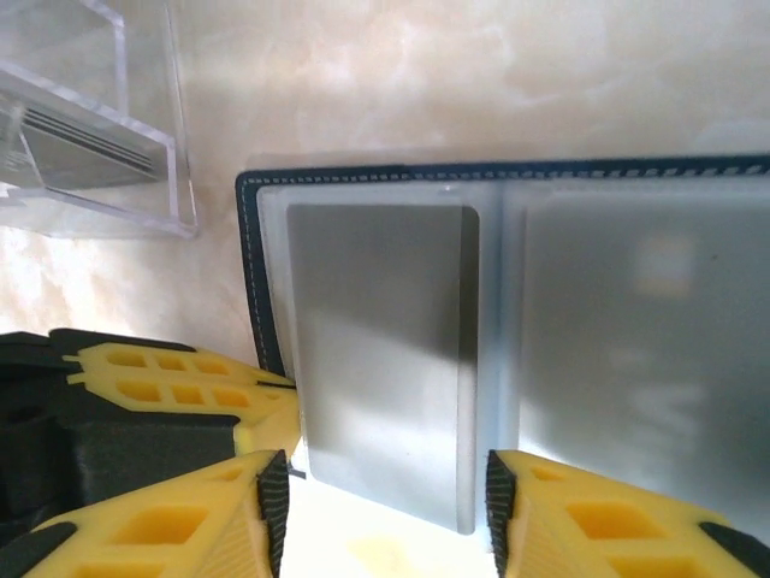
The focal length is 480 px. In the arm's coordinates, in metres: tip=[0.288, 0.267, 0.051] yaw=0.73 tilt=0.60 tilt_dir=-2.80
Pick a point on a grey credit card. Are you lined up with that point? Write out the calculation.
Grey credit card: at (379, 349)
Where the gripper would land if lowered straight down: (449, 413)
Error right in the picture ≈ -0.021 m
Error up in the picture ≈ 0.013 m
Picture right, in the arm's axes = (cos(yaw), sin(yaw)) = (cos(0.73), sin(0.73)) = (0.745, 0.667)
Picture up, in the arm's axes = (-sin(yaw), cos(yaw)) = (-0.667, 0.745)
Move = error right × picture right + error up × picture up = -0.021 × (0.745, 0.667) + 0.013 × (-0.667, 0.745) = (-0.024, -0.004) m
New position = tip + move = (0.288, 0.267) + (-0.024, -0.004) = (0.264, 0.263) m
Length of the move = √((-0.024)² + (-0.004)²) = 0.024 m
Lined up (within 0.02 m)? 0.024 ≥ 0.02, so no
